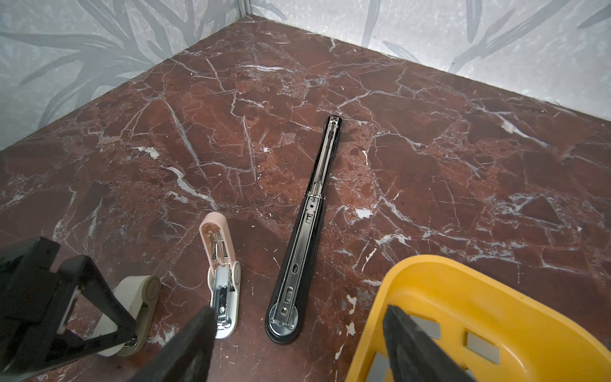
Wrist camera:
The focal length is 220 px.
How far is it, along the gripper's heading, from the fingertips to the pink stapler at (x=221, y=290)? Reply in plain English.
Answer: 9.3 cm more.
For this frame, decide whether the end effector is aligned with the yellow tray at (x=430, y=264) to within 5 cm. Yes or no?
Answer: no
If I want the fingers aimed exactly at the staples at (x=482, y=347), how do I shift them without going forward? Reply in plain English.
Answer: Shift it 16.9 cm to the right and 11.7 cm down.
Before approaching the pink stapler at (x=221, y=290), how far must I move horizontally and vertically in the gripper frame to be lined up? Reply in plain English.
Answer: Aligning the claw with the pink stapler at (x=221, y=290) in the tool frame takes 7.5 cm to the left and 9.5 cm down.
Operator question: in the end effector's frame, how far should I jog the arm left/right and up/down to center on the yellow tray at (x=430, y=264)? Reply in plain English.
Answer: The in-plane displacement from the gripper axis to the yellow tray at (x=430, y=264) amounts to 11.4 cm to the right and 4.5 cm down.
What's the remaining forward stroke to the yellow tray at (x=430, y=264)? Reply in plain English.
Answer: Approx. 7.4 cm.
